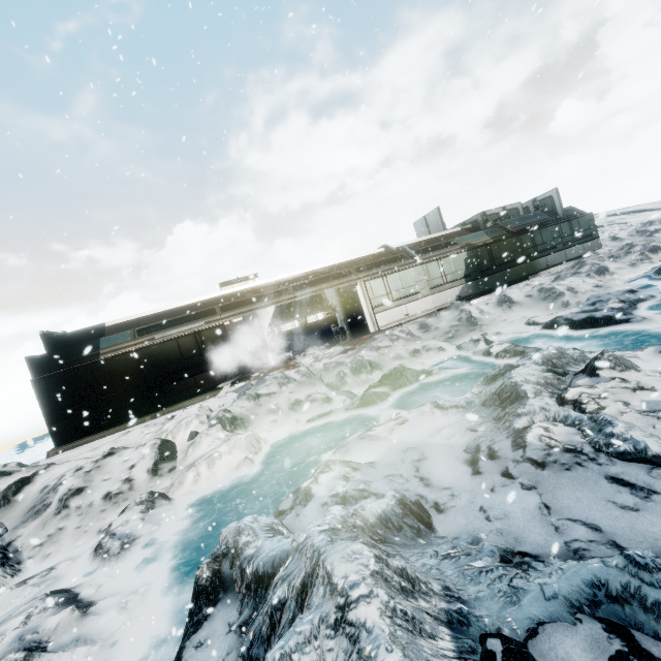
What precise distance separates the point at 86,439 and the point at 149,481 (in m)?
6.68

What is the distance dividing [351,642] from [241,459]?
257 inches

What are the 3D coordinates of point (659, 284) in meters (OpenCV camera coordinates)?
(13.26, -1.85, 13.32)

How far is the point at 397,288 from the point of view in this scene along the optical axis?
57.3ft

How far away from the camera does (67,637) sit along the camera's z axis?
3881 millimetres

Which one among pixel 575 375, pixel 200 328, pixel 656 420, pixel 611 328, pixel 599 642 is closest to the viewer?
pixel 599 642

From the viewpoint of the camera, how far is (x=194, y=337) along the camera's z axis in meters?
14.2

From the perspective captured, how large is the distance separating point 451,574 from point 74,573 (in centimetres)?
634

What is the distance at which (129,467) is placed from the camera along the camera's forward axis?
8094 millimetres

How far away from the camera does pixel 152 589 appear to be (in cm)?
452

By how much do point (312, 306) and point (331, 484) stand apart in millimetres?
20186

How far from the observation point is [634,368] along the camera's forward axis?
5.47m

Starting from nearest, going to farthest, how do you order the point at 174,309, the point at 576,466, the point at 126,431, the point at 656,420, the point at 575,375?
the point at 576,466 → the point at 656,420 → the point at 575,375 → the point at 126,431 → the point at 174,309

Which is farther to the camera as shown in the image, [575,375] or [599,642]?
[575,375]

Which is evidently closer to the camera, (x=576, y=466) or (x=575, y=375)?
(x=576, y=466)

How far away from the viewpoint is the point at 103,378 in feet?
42.9

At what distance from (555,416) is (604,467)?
1.26 meters

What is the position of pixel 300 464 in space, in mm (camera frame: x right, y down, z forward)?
(-669, 2937, 7258)

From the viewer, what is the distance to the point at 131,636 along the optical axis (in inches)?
152

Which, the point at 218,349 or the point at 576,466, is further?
the point at 218,349

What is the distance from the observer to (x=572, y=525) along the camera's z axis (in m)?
3.11

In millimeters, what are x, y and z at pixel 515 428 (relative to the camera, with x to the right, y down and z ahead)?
(2776, 1462, 4949)

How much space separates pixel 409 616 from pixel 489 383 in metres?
6.57
